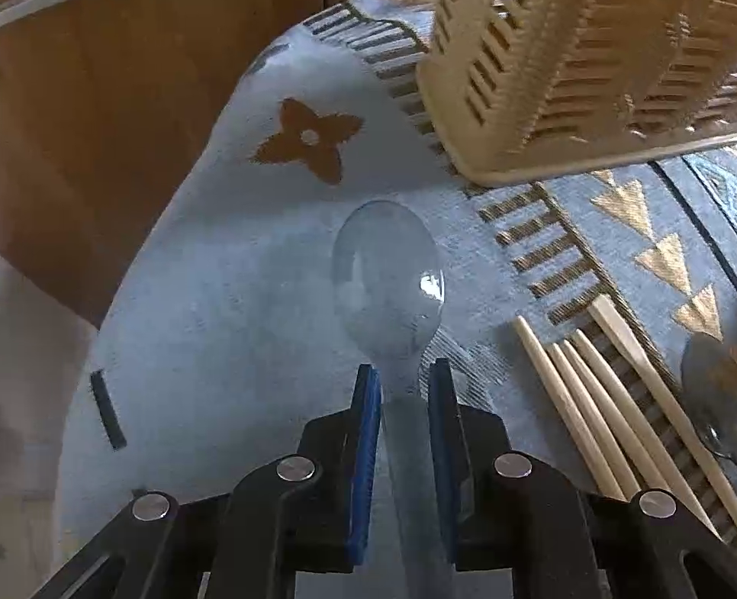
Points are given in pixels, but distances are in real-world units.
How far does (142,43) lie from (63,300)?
45.6 cm

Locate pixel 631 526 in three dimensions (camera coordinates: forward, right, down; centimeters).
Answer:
(6.4, 4.3, 4.0)

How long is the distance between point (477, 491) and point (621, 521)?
0.027m

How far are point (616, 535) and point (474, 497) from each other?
27 mm

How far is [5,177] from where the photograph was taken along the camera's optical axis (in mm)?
317

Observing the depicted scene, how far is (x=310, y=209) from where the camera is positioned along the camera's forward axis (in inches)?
6.29

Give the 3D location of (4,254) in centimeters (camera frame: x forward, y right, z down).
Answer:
(42.6, -43.0, -4.2)

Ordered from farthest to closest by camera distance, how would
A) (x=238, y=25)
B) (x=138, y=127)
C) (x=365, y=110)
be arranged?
1. (x=138, y=127)
2. (x=238, y=25)
3. (x=365, y=110)

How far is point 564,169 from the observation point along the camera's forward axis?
0.165 m

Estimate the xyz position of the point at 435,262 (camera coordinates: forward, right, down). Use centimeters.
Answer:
(15.4, 2.2, -1.2)

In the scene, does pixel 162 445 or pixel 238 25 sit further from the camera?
pixel 238 25

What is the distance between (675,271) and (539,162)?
71mm

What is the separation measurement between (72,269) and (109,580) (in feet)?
1.794

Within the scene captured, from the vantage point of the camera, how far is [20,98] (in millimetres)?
247

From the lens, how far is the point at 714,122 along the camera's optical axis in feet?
0.521

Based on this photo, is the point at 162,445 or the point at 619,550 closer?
the point at 619,550

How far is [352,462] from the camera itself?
0.087 m

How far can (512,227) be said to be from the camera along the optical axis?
16.0 centimetres

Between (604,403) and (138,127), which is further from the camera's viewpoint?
(138,127)

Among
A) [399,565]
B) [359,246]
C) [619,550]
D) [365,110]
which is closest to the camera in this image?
[619,550]

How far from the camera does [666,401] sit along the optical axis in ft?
0.456

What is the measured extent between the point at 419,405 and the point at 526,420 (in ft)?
0.114

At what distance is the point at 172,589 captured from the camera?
61 mm
